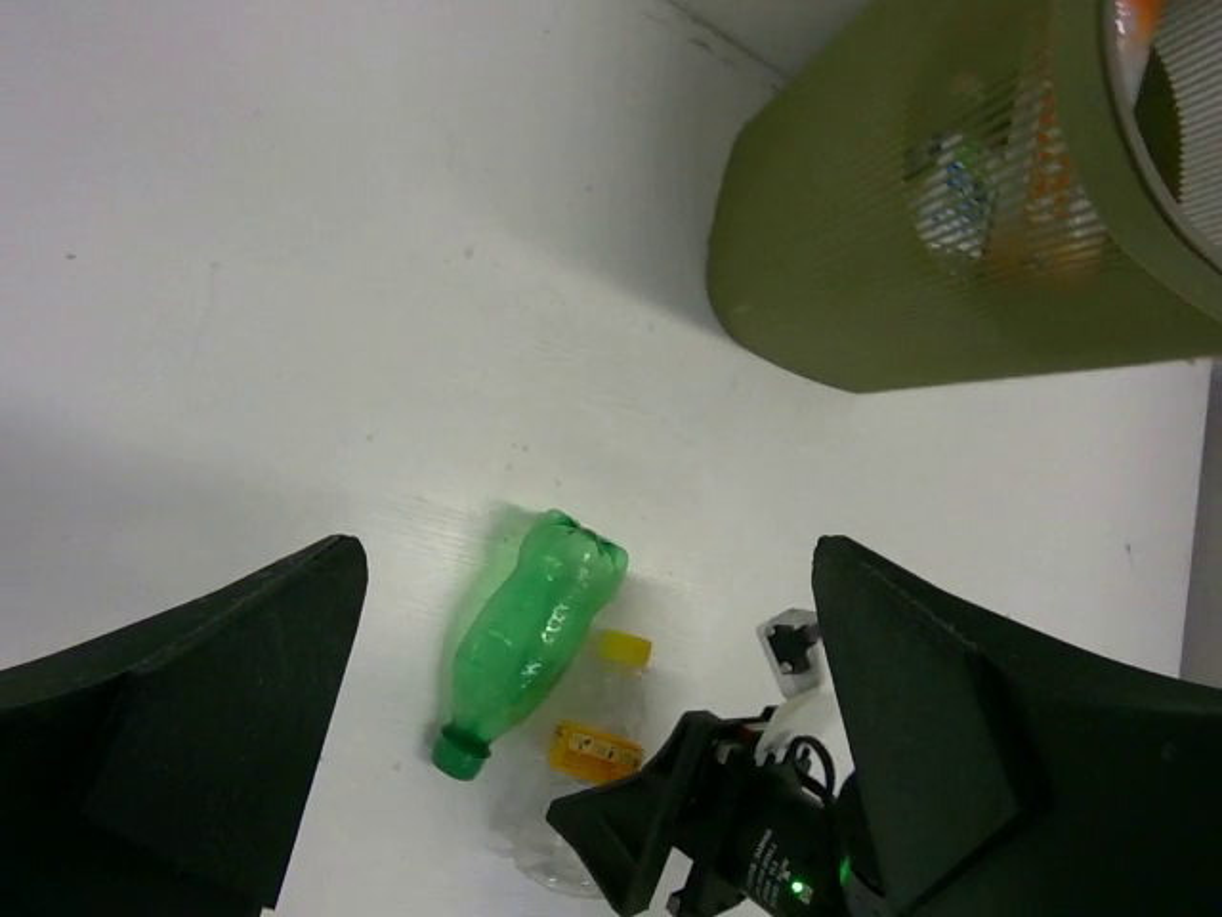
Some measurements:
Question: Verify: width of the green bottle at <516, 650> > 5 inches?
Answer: No

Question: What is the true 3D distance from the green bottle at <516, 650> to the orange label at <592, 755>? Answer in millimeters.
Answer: About 80 millimeters

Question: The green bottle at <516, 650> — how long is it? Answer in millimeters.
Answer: About 155 millimeters

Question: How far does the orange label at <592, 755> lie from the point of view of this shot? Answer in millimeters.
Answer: About 431 millimeters

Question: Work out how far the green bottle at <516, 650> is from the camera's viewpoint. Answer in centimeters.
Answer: About 41.3 centimeters

